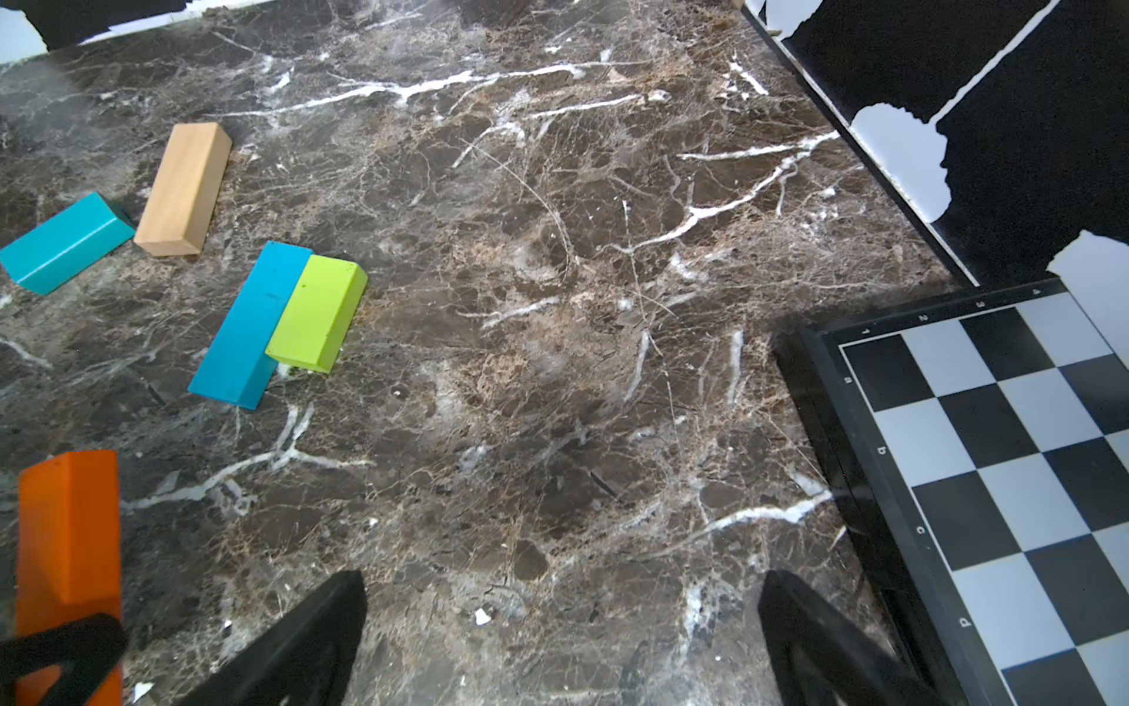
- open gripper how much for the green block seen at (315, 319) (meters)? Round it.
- It measures about 0.03 m.
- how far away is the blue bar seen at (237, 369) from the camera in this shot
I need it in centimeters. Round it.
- The camera is 21 cm from the blue bar seen at (237, 369).
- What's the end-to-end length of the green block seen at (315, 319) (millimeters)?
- Roughly 62 mm.
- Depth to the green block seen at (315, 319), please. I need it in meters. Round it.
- Looks like 0.22 m.
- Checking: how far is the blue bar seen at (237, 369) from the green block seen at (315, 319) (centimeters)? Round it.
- My estimate is 4 cm.
